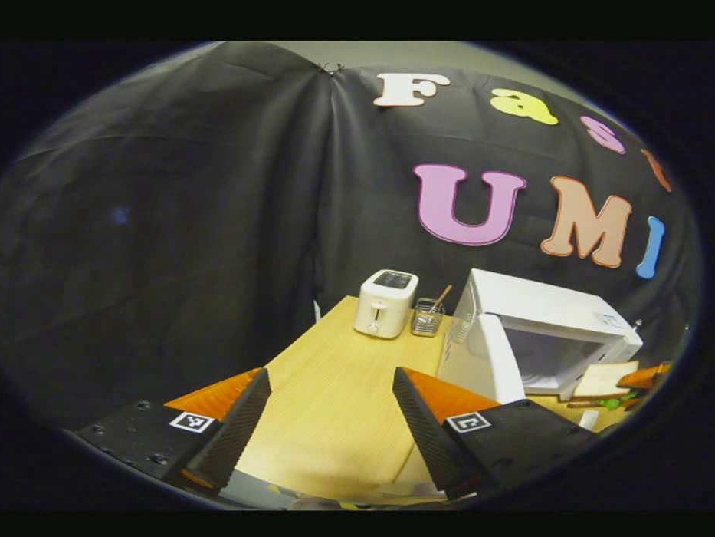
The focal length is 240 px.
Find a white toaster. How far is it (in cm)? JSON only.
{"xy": [385, 304], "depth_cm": 58.2}
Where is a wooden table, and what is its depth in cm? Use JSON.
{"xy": [334, 383], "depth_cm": 46.8}
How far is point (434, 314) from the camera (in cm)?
61.6
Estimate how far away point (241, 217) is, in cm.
59.4
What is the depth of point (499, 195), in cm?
56.3
